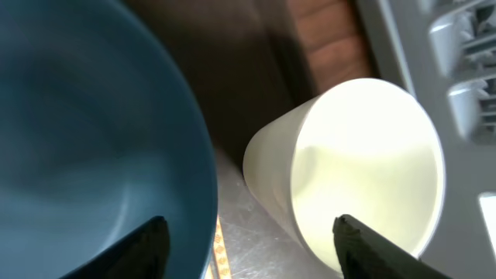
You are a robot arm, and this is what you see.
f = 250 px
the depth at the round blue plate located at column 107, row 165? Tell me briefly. About 138 millimetres from the camera.
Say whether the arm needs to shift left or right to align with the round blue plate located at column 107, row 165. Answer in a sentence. I'm going with left.
